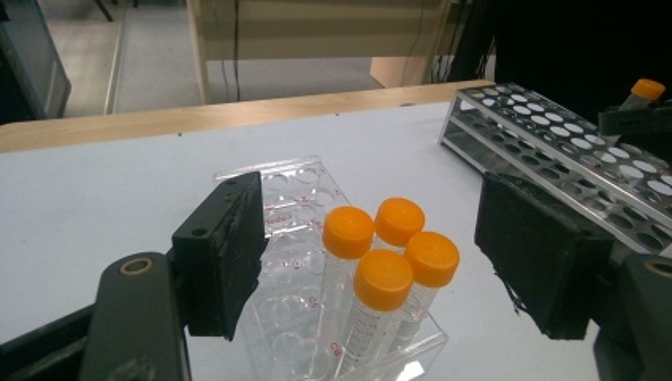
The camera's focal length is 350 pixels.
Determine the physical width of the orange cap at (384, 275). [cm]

1.9 cm.

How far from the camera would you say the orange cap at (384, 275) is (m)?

0.122 m.

